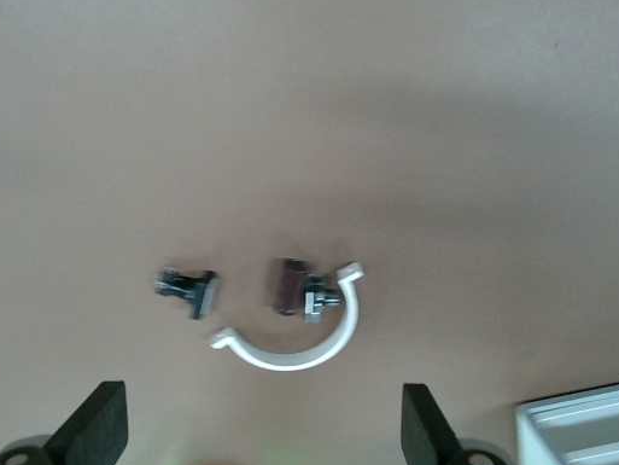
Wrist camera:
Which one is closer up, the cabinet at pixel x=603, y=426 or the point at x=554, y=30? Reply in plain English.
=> The point at x=554, y=30 is nearer.
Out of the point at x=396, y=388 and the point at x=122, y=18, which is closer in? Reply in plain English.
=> The point at x=122, y=18 is closest.
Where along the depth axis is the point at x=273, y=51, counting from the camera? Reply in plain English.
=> Roughly 0.46 m from the viewpoint.
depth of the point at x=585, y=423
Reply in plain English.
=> It's roughly 0.64 m from the lens.
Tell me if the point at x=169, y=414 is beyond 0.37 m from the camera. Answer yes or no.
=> yes
